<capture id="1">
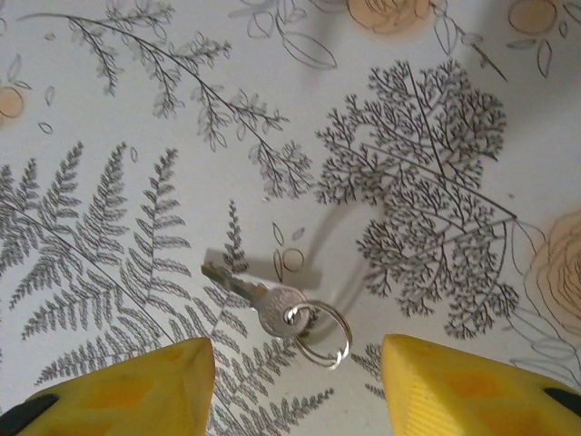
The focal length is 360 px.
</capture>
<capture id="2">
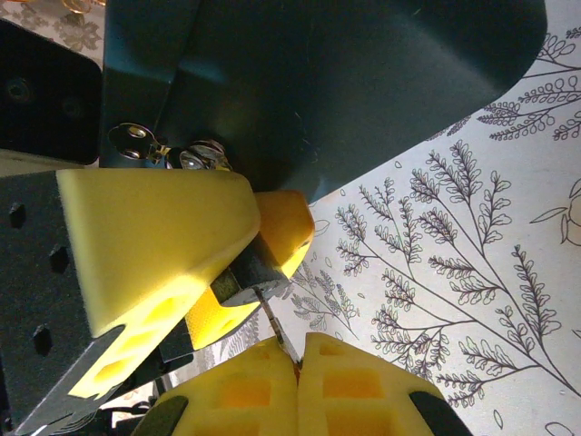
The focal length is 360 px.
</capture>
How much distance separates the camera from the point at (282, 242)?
10.7 centimeters.
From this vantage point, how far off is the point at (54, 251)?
It's about 7.1 centimeters away.
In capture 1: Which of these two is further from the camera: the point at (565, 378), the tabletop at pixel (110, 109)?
I think the tabletop at pixel (110, 109).
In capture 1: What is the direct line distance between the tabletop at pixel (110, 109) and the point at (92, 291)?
approx 6.7 centimeters
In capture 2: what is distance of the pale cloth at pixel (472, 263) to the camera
I'd say 11.5 centimeters.
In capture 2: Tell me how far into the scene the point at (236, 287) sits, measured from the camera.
About 8.3 centimeters.
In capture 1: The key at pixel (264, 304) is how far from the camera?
Depth: 11.6 centimeters.
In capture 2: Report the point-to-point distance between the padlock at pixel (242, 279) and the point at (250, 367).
I get 2.0 centimeters.
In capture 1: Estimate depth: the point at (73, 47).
13.1 centimeters or so.
